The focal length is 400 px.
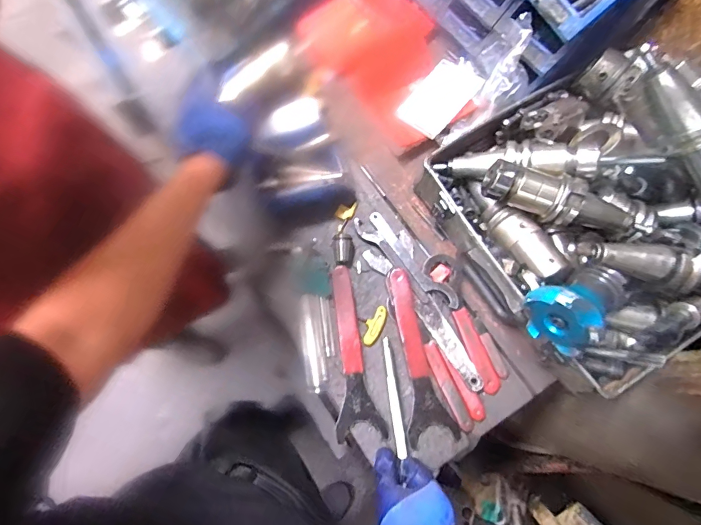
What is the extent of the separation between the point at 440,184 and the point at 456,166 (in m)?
0.036

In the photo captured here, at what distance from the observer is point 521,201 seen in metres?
0.508

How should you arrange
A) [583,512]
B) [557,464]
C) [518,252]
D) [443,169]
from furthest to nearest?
[583,512] → [557,464] → [443,169] → [518,252]

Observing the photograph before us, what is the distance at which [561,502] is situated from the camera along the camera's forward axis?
1269 mm

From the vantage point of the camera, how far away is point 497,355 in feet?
1.916

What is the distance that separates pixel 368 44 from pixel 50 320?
2.023ft

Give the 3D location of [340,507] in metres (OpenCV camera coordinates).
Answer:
(-0.033, 0.686, 1.125)

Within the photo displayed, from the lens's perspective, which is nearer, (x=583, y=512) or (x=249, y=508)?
(x=249, y=508)

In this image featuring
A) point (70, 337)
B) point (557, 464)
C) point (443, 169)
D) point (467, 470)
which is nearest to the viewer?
point (70, 337)

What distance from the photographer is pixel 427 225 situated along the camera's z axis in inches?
24.77

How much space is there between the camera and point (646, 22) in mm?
588

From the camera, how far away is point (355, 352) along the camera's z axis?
560 millimetres

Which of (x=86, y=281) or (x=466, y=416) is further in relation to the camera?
(x=466, y=416)

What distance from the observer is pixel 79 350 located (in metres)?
0.304

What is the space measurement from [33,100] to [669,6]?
76.0 centimetres

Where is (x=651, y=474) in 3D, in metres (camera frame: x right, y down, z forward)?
(0.457, 0.325, 0.671)

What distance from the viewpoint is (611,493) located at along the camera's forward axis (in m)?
1.108

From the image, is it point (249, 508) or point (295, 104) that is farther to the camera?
point (295, 104)

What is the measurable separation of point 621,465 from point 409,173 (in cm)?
60.3

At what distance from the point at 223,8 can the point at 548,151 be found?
555 mm

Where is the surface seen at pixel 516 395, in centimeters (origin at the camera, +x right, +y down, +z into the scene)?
(22.3, 18.1, 57.6)

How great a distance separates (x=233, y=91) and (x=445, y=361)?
53.2cm

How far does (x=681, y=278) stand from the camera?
46.4 cm
